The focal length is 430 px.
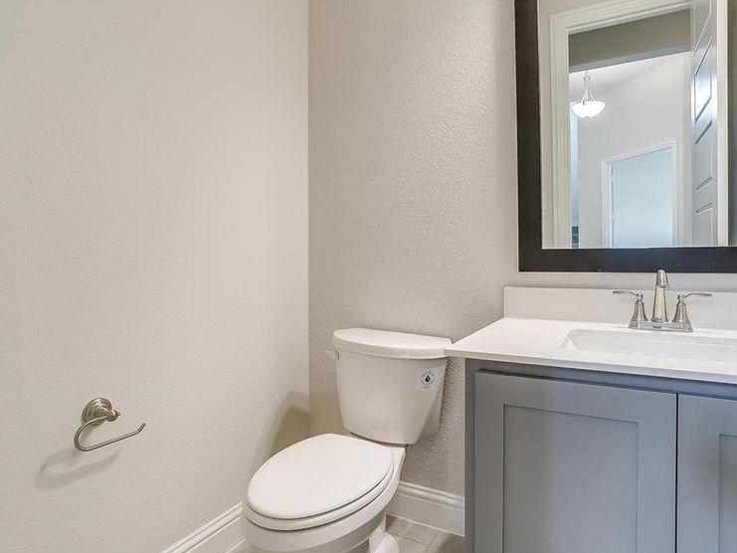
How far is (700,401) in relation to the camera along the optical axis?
75 centimetres

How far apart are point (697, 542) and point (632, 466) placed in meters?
0.15

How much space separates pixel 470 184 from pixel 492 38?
1.63 ft

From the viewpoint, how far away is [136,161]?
121 centimetres

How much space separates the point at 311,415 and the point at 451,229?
1.00m

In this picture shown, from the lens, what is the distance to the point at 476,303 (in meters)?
1.48

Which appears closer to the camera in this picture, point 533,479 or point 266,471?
point 533,479

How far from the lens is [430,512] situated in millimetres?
1590

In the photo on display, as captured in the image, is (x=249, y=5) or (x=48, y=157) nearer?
(x=48, y=157)

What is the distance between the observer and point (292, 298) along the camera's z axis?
1777mm

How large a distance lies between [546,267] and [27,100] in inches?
56.3

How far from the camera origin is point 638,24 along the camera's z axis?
1.20 meters

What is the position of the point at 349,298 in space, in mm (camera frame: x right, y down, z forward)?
(-73, 90, 1744)

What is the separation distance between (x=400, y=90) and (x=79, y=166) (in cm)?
107

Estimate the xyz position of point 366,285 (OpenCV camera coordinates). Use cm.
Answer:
(0, 4, 170)

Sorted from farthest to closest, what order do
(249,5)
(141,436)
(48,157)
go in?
(249,5) → (141,436) → (48,157)

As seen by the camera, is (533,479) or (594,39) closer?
(533,479)

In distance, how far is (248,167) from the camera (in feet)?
5.09

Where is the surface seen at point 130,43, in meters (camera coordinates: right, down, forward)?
(-0.64, -0.63, 1.18)

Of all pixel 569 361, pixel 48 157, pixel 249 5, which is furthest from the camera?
pixel 249 5

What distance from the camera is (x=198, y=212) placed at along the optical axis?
1.38m

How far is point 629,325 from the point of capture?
3.84 feet

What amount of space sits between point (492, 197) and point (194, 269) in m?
1.00
